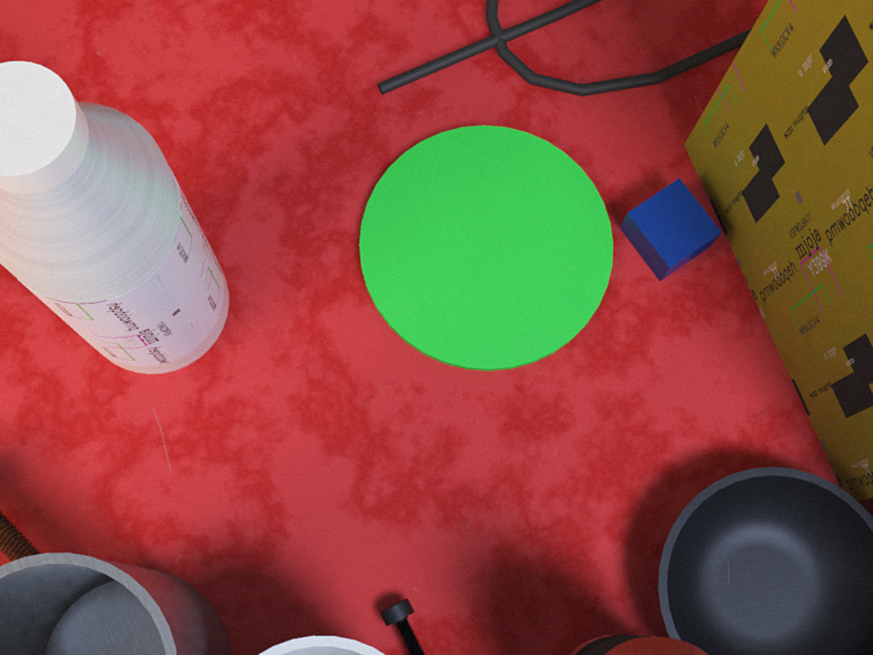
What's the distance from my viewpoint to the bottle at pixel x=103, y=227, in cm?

34.2 centimeters

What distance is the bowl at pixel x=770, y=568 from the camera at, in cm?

46.3 centimeters

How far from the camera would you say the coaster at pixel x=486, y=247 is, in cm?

48.9 centimeters

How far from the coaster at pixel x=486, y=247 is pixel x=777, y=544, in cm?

15.5 centimeters

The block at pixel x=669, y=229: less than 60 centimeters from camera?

yep

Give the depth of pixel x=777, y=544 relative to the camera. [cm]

46.5 centimeters

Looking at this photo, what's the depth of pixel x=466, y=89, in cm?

50.8 centimeters

